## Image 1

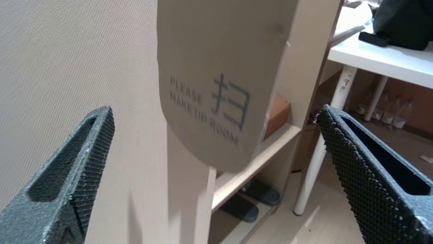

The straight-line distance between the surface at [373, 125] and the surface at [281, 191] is ninety-five centimetres.
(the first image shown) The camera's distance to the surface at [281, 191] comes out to one hundred twenty-two centimetres.
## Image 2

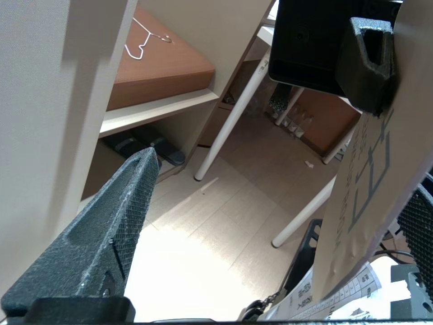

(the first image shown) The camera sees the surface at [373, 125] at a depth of one hundred eighty-two centimetres.
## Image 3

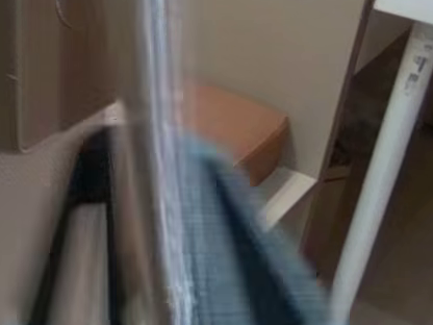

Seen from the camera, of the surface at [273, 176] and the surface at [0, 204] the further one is the surface at [273, 176].
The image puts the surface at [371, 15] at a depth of ninety-one centimetres.
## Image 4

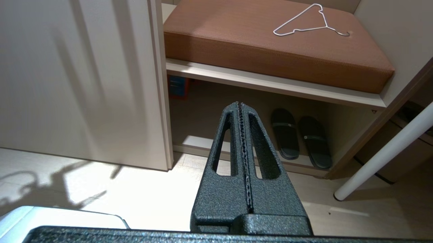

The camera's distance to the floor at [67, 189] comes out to seventy-nine centimetres.
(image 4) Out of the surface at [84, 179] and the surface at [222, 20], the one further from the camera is the surface at [84, 179].
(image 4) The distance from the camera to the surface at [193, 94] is one hundred ten centimetres.
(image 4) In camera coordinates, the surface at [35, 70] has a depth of fifty-seven centimetres.
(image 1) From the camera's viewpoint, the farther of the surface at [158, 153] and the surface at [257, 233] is the surface at [257, 233].
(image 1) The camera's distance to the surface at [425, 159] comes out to one hundred sixty centimetres.
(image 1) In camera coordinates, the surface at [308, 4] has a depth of eighty-three centimetres.
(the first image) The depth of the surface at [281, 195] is one hundred twenty-four centimetres.
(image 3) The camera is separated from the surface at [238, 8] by ninety-seven centimetres.
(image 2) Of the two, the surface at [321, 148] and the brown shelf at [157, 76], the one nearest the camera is the brown shelf at [157, 76].
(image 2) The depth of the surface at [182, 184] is one hundred thirty-one centimetres.
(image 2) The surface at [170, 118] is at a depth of one hundred twenty-eight centimetres.
